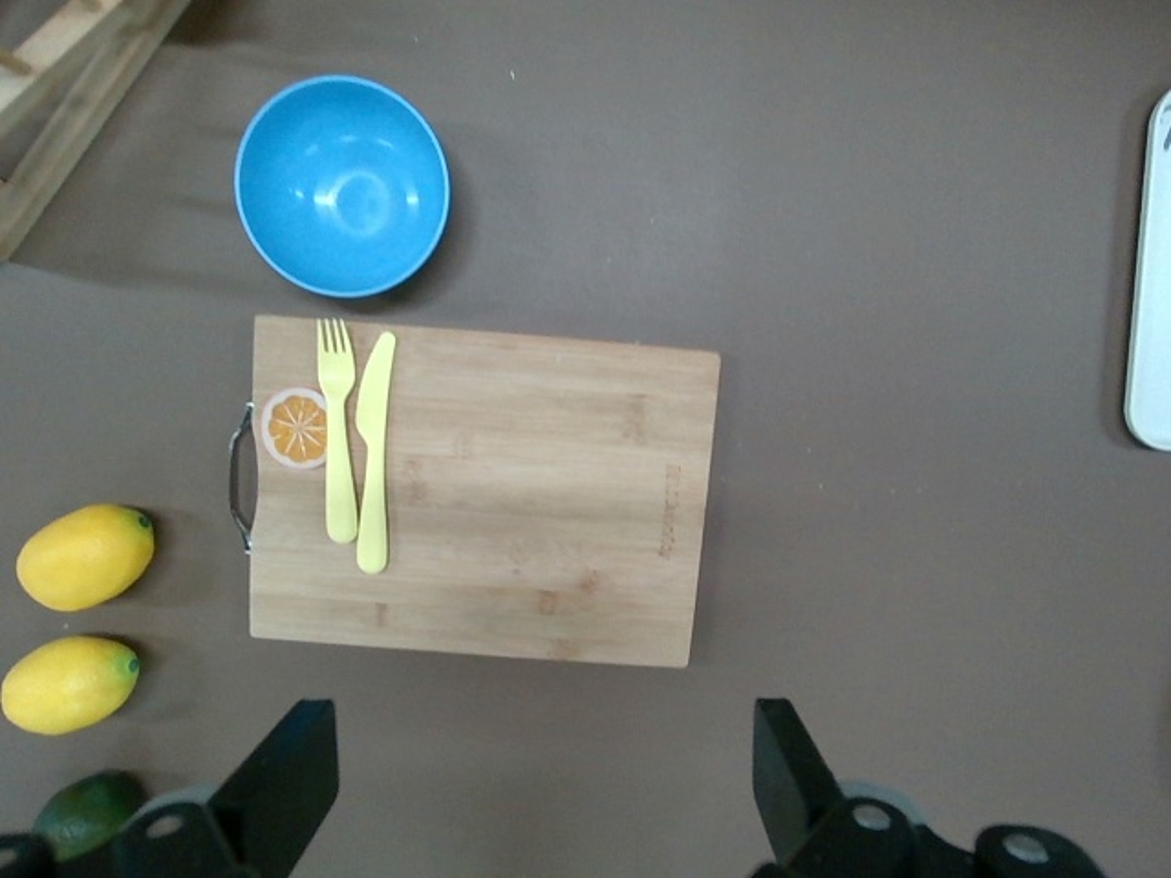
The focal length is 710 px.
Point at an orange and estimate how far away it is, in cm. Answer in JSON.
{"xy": [295, 412], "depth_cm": 49.6}
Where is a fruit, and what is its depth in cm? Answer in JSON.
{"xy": [86, 556], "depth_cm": 46.6}
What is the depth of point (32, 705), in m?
0.471
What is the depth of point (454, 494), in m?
0.511
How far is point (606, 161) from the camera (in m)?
0.496
